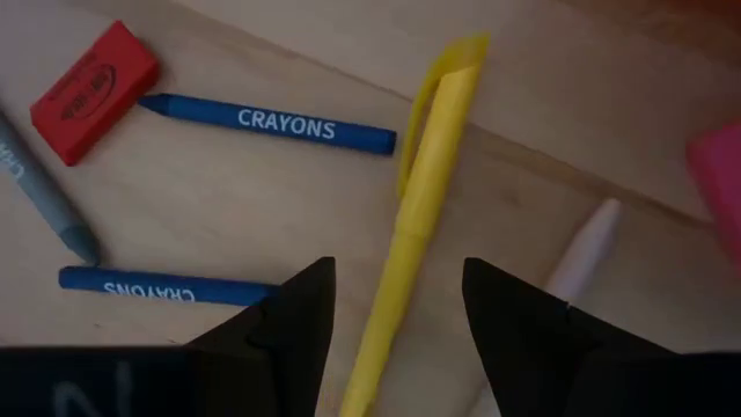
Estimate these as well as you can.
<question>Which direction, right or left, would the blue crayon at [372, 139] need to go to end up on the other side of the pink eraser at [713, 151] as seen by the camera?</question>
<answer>right</answer>
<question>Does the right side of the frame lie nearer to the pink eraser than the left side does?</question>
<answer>yes</answer>
